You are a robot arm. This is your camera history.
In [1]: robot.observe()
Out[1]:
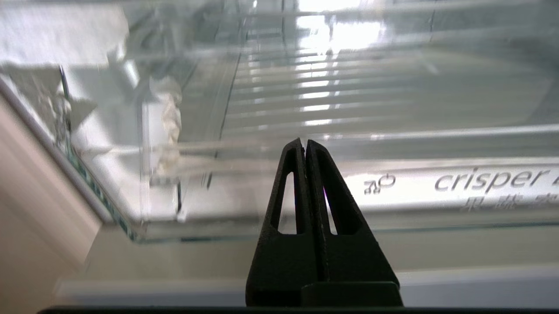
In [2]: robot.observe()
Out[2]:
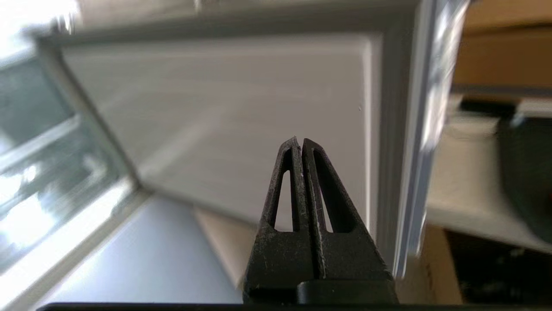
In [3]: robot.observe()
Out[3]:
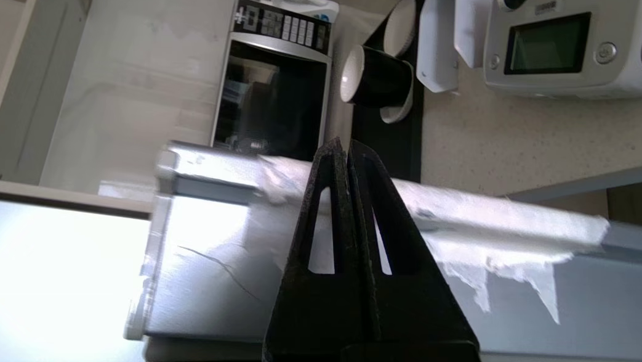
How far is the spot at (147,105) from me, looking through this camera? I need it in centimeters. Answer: 121.5
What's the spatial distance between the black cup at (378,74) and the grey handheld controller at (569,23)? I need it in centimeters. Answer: 27.6
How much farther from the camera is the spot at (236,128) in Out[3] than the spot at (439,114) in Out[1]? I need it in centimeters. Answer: 62.6
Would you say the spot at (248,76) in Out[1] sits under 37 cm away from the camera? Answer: Yes.
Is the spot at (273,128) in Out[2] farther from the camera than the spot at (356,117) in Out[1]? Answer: Yes.
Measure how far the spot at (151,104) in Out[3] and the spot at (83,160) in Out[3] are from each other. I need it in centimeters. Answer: 25.7
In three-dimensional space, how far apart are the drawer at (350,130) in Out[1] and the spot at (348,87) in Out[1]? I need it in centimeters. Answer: 3.8
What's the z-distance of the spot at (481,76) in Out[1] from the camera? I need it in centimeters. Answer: 24.1
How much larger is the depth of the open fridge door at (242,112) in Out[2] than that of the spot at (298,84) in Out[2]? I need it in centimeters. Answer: 5.9
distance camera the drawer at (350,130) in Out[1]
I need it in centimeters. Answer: 24.4
